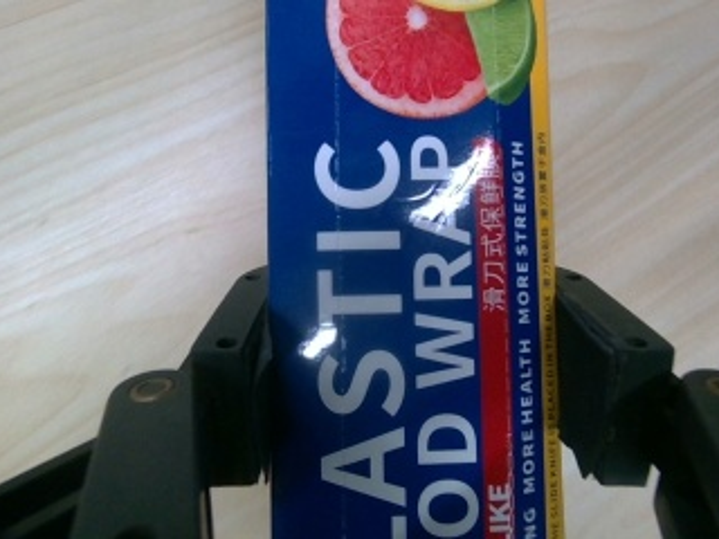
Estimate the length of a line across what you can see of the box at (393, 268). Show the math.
Actual size ≈ 5.1 cm
Endpoints: (269, 270), (553, 266)
Size in pixels = √((553 − 269)² + (270 − 266)²) = 284 px
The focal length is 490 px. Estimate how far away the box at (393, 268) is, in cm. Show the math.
Depth = focal length × actual size / size in pixels = 490 × 5.1 / 284 = 8.8 cm
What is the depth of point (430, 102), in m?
0.088
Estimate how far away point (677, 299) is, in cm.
20.5
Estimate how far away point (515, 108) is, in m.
0.089
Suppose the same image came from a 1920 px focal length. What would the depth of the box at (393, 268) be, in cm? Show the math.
Depth = focal length × actual size / size in pixels = 1920 × 5.1 / 284 = 34.5 cm
